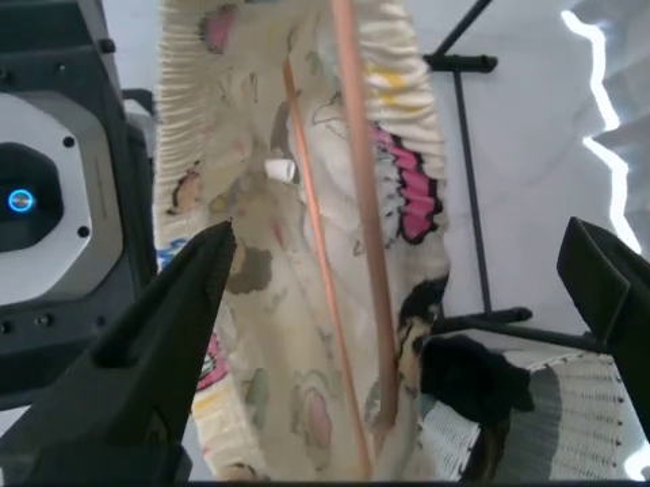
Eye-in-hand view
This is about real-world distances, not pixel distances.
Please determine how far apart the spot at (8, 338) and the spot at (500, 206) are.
~1.125 m

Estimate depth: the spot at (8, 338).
~0.300 m

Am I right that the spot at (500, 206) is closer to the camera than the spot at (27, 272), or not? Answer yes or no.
No

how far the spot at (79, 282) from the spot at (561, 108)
~1.315 m

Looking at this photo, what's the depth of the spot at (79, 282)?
~0.301 m

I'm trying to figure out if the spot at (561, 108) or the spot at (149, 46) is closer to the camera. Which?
The spot at (149, 46)

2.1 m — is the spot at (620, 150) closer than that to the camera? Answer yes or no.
Yes

